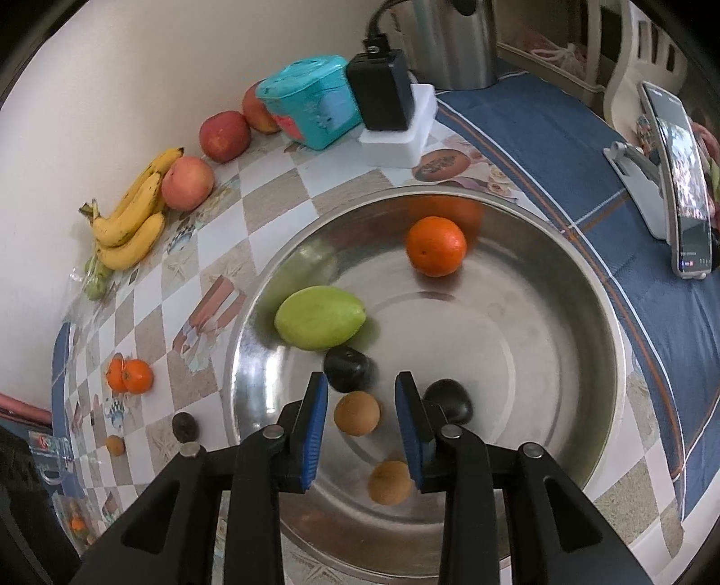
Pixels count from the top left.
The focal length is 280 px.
Tell me if the point at x=225, y=268 is beyond 60 cm from the camera. Write 1 for yes and 0 for no.
0
how much further back is the point at x=212, y=177 compared to the point at x=214, y=418
9 cm
In this image, which is closer: the point at x=323, y=450 or the point at x=337, y=105?
The point at x=323, y=450
